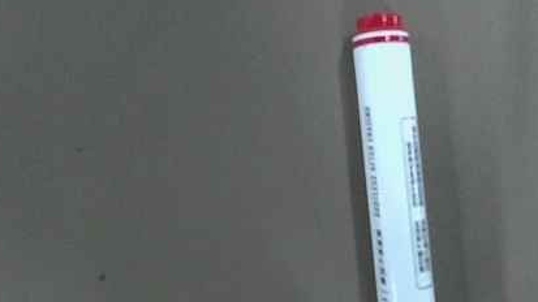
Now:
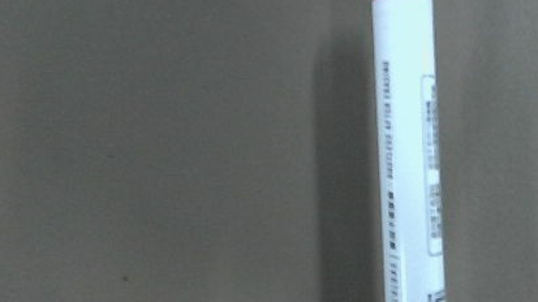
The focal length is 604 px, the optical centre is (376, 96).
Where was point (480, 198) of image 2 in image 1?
[480, 161]
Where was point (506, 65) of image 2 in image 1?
[498, 18]
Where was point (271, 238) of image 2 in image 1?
[261, 219]
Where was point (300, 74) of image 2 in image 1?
[279, 44]
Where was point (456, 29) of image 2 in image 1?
out of view
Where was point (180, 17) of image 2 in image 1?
out of view
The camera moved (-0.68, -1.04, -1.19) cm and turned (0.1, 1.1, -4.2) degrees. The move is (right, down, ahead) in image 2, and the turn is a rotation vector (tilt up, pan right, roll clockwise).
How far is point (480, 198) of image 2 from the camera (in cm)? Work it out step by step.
Same point in image 1: (480, 161)
Lens distortion: small
Corrected for the turn = (480, 161) rotated by (-0.1, -1.1, 4.2) degrees = (463, 169)
Shift in y = 169 - 198 = -29 px
Pixels from centre = 169 - 96 = 73 px
Depth = (focal length * move down - pixels from centre * move ahead) / shift = (604 * (-1.04) - 73 * (-1.19)) / (-29) = (-628.16 - (-86.87)) / (-29) = -541.29 / (-29) = 18.7 cm
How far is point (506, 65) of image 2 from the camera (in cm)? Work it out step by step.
Same point in image 1: (498, 18)
Lens distortion: small
Corrected for the turn = (498, 18) rotated by (-0.1, -1.1, 4.2) degrees = (491, 28)
Shift in y = 28 - 65 = -37 px
Pixels from centre = 28 - 96 = -68 px
Depth = (focal length * move down - pixels from centre * move ahead) / shift = (604 * (-1.04) - (-68) * (-1.19)) / (-37) = (-628.16 - 80.92) / (-37) = -709.08 / (-37) = 19.2 cm
